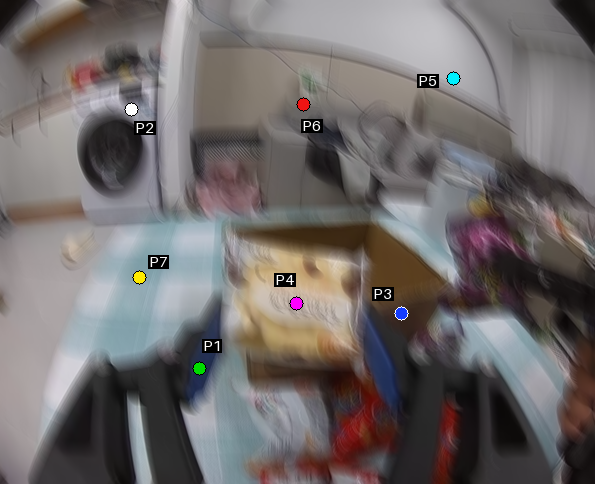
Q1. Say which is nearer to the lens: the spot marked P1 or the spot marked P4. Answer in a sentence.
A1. Comparing the spot marked P1 with the spot marked P4, the nearer to the camera is the spot marked P1.

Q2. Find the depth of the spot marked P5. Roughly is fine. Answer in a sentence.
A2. The spot marked P5 has a depth from the camera of 185 cm.

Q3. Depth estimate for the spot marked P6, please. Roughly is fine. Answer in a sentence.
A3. The camera depth at the spot marked P6 is 168 cm.

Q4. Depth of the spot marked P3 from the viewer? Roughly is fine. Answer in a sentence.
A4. The photo places the spot marked P3 at a depth of 19 cm.

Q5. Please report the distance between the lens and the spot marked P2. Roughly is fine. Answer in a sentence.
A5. The range from the camera to the spot marked P2 is 102 cm.

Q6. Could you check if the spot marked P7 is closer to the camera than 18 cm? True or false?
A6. false

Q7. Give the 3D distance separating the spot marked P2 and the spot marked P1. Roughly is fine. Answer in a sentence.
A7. The estimated distance from the spot marked P1 to the spot marked P2 is 153 cm.

